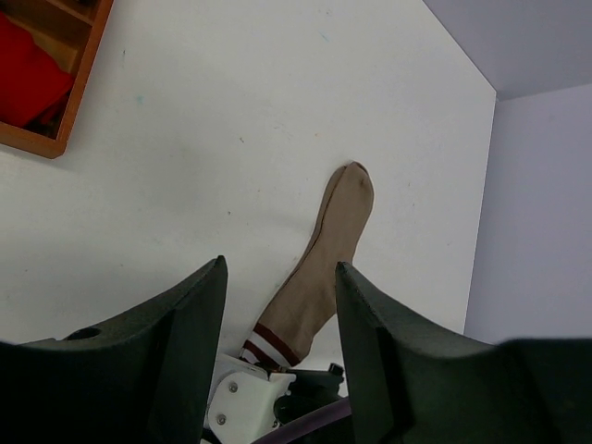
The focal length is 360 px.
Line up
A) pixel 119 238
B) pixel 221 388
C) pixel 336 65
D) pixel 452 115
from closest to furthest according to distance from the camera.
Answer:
pixel 221 388
pixel 119 238
pixel 336 65
pixel 452 115

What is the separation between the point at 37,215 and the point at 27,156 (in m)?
0.042

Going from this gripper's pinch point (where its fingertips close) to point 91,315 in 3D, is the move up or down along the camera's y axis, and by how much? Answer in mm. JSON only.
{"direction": "down", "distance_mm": 55}

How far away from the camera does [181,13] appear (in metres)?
0.322

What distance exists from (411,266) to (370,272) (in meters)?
0.108

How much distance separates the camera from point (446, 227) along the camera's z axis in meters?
0.666

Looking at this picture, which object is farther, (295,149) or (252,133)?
(295,149)

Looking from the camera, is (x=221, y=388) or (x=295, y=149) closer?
(x=221, y=388)

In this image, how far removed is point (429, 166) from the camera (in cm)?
61.6

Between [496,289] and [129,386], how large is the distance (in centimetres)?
83.4

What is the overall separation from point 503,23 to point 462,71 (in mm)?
102

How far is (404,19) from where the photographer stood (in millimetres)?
545

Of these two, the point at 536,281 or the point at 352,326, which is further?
the point at 536,281

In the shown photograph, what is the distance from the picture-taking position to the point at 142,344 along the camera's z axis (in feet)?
0.228

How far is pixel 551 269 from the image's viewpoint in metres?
0.690

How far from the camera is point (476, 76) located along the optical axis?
0.719 meters

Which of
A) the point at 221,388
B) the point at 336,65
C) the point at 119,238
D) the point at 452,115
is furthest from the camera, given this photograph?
the point at 452,115

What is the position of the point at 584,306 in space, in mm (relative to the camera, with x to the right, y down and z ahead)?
(519, 148, 642)

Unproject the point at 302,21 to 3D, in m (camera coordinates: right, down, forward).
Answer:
(0.010, -0.234, 0.414)

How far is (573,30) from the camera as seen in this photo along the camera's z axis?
0.579 meters

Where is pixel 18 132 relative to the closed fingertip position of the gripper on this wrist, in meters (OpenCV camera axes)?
(-0.161, -0.073, 0.066)

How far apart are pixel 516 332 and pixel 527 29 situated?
1.817 ft

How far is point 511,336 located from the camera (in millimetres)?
718

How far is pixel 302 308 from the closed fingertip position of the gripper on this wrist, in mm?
299

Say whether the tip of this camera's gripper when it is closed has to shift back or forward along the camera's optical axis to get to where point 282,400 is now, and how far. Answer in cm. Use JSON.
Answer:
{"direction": "forward", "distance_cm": 10.8}

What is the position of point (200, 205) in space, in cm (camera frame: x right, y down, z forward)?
(-9.0, -1.8, 34.4)

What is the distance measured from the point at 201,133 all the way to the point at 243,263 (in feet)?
0.448
